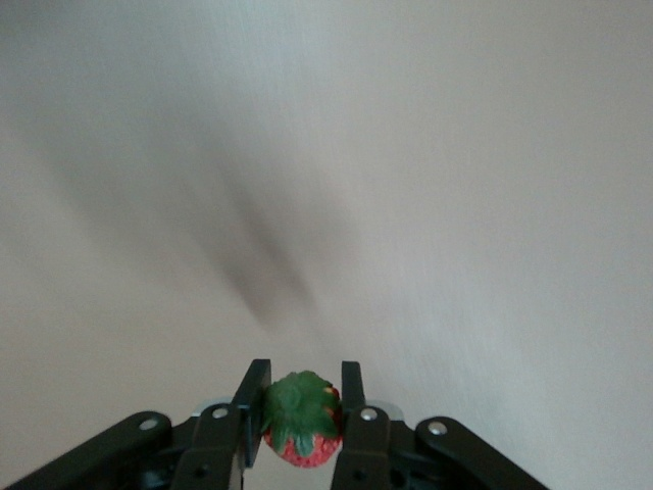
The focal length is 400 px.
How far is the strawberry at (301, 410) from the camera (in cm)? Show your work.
Actual span ≈ 3.0 cm
Opposite edges: (301, 372), (301, 467)
Span in the image = 467 - 372 = 95 px
Depth = focal length * actual span / span in the image = 400 * 3.0 / 95 = 12.6 cm
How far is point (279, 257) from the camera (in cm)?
21.6
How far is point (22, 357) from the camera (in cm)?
22.3
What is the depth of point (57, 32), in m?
0.200
